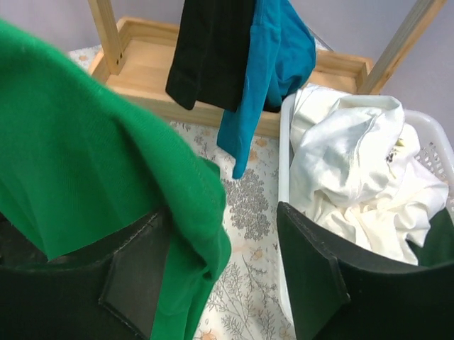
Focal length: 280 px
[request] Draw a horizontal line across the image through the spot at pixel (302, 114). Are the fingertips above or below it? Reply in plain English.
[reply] The fingertips appear below the spot at pixel (302, 114) in the image.
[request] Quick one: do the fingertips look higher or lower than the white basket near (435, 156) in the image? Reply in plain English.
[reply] The fingertips are lower in the image.
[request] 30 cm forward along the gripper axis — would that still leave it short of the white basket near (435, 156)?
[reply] nope
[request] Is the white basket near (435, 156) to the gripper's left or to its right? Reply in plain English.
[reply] For the white basket near (435, 156), it's right.
